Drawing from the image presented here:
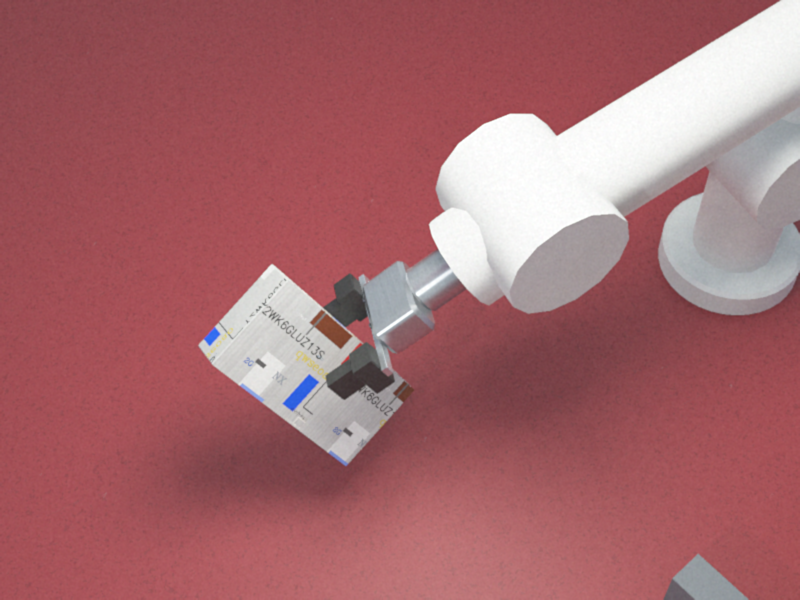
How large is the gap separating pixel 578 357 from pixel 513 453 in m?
0.128

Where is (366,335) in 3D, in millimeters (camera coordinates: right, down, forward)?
(-34, 36, 1190)

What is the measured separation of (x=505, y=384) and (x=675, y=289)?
21.1cm

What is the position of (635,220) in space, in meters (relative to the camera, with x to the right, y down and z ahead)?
(0.255, -0.086, 1.269)

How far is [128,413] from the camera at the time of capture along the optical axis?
1.143 metres

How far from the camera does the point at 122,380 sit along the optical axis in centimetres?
116.6

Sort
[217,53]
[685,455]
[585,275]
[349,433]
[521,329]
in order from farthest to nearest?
[217,53] > [521,329] > [685,455] > [349,433] > [585,275]

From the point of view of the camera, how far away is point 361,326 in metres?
1.197

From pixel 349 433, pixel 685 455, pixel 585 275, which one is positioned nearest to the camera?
pixel 585 275

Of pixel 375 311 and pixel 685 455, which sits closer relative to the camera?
pixel 375 311

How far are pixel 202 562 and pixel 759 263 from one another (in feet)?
2.019

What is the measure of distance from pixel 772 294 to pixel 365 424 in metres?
0.442

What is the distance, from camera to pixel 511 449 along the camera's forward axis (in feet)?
3.644

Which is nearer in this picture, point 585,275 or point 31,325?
point 585,275

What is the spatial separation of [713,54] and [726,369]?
348mm

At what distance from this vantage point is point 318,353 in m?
0.979

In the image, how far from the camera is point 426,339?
46.68 inches

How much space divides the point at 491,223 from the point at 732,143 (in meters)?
0.217

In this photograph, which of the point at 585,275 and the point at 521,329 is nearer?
the point at 585,275

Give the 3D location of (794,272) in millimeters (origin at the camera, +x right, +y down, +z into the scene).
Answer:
(398, -28, 1182)

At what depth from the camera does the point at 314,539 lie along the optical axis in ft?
3.484

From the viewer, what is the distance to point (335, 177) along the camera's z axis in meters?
1.315

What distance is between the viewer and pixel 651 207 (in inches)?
50.37
